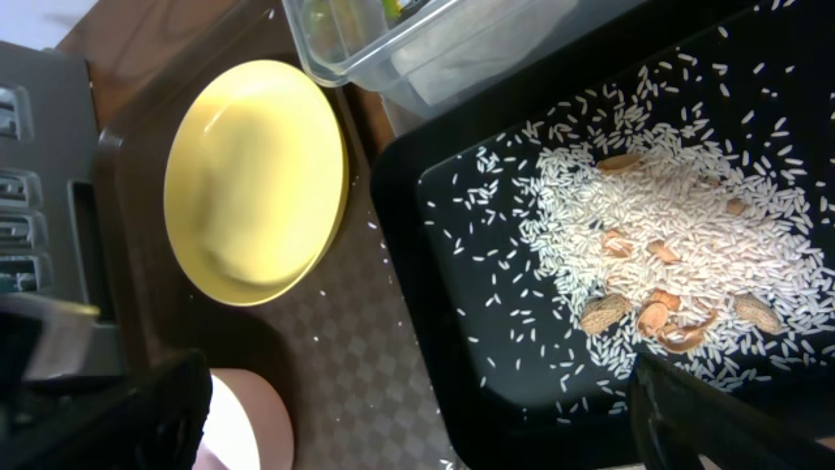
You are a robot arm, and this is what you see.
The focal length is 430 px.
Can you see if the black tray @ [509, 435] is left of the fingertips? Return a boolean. False
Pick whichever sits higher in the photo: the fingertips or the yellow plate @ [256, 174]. The yellow plate @ [256, 174].
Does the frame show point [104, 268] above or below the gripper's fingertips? Above.
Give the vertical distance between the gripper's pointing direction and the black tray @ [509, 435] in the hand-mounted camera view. 13.1 centimetres down.
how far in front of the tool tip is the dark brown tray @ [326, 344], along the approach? 16.7 centimetres.
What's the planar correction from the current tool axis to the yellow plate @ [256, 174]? 12.5 centimetres to the left, 2.5 centimetres down.
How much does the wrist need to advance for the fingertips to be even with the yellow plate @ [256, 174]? 24.8 centimetres.
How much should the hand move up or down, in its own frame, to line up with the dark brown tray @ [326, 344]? 12.4 centimetres down.
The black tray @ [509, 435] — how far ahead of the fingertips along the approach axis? 9.8 centimetres.
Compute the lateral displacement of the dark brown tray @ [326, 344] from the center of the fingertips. 6.2 centimetres to the left.
